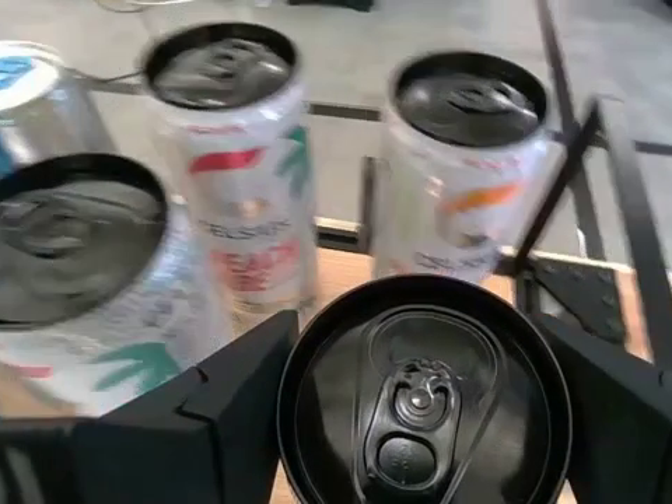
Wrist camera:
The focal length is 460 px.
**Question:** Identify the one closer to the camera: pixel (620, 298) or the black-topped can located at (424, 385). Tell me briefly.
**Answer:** Should be the black-topped can located at (424, 385).

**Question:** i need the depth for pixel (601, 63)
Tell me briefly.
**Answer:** Looks like 1.915 m.

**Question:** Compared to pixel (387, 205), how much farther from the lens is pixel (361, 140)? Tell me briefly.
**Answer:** My estimate is 1.467 m.

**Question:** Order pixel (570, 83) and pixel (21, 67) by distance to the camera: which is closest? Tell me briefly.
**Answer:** The closer one is pixel (21, 67).

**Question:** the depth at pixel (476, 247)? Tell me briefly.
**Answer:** Close to 0.170 m.

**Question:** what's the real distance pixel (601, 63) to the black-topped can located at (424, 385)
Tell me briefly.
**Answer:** roughly 2.331 m

